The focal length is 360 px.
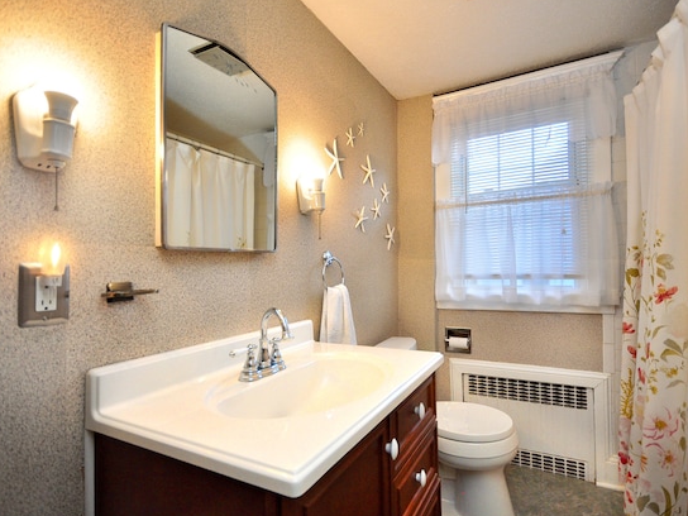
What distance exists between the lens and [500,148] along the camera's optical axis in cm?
209

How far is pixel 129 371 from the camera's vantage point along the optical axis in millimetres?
890

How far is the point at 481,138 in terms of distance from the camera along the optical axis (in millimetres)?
2151

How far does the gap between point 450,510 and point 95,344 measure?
1.66 m

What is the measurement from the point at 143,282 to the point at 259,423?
49 cm

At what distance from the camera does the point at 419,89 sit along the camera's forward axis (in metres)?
2.29

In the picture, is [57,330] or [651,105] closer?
[57,330]

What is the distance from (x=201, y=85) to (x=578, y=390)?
7.32 feet

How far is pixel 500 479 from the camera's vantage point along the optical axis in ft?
5.18

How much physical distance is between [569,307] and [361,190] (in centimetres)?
131

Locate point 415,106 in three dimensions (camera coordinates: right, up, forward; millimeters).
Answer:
(487, 1018, 2391)

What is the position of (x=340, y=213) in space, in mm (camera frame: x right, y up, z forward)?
(-10, 221, 1777)

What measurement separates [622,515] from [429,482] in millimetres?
1207

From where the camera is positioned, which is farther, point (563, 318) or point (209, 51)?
point (563, 318)

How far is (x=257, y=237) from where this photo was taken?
4.19 ft

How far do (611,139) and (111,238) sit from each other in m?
2.27

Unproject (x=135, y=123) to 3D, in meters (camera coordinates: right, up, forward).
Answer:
(-0.53, 0.35, 0.96)

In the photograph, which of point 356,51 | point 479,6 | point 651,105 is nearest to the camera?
point 651,105

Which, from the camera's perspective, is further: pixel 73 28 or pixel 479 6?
pixel 479 6

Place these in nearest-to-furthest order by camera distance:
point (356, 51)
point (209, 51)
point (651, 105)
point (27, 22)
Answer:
point (27, 22)
point (209, 51)
point (651, 105)
point (356, 51)

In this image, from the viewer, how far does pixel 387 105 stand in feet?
7.56

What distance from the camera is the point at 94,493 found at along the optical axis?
855 mm

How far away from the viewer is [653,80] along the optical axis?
132 centimetres
